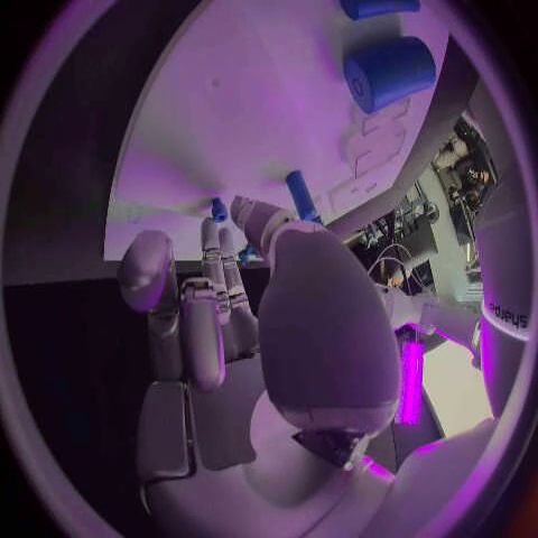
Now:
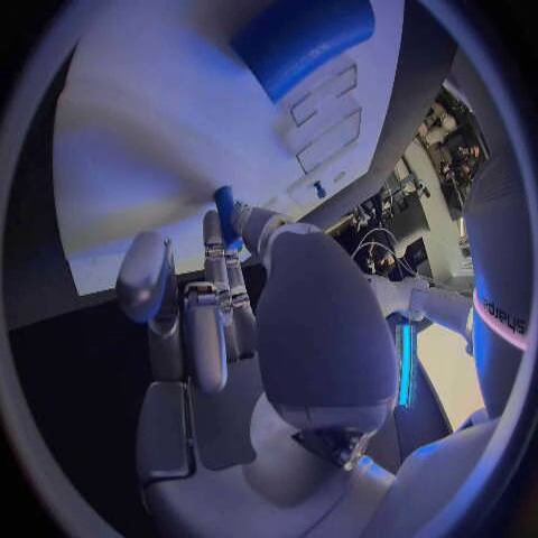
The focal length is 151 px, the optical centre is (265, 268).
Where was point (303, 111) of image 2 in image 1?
[369, 125]
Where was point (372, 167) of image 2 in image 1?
[396, 183]
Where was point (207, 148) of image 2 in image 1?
[294, 131]
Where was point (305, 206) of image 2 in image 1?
[335, 212]
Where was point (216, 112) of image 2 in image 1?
[313, 103]
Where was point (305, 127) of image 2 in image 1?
[369, 137]
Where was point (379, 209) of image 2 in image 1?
[392, 226]
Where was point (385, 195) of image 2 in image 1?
[396, 214]
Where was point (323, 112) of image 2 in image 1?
[382, 129]
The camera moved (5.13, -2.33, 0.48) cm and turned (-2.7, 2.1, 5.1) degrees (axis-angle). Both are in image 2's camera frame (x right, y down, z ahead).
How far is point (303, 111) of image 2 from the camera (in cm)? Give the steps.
Match in image 1: (369, 125)
Lens distortion: too large to triangulate
Estimated depth ≈ 8.1 cm
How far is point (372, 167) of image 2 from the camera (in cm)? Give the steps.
Match in image 1: (396, 183)
Lens distortion: too large to triangulate
Estimated depth ≈ 26.7 cm
